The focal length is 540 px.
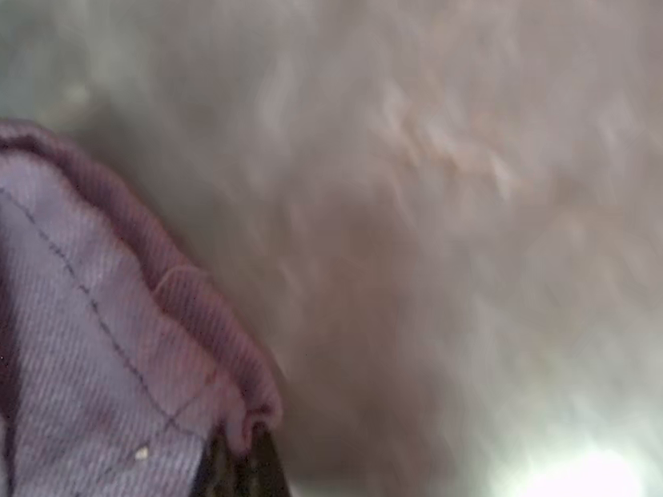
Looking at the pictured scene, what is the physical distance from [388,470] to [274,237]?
42mm

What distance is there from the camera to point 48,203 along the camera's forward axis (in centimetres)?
9.2

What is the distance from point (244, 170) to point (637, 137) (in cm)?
6.4

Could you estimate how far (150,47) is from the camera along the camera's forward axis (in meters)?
0.092

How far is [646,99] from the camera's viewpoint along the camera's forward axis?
0.311 feet

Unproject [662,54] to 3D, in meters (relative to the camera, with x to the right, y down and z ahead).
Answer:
(0.051, -0.030, 0.094)

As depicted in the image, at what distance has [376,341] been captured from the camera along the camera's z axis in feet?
0.328

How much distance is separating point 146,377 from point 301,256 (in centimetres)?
3.4

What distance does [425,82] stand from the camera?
94 mm

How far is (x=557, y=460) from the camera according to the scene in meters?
0.102

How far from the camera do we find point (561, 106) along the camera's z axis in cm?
9.5

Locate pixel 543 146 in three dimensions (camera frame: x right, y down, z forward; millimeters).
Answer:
(34, -16, 96)

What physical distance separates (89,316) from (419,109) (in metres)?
0.068

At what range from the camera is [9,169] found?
0.089 meters

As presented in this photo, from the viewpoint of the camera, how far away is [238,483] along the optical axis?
8.5cm

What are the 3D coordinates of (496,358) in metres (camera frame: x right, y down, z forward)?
(0.026, 0.016, 0.100)

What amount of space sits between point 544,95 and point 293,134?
0.041m
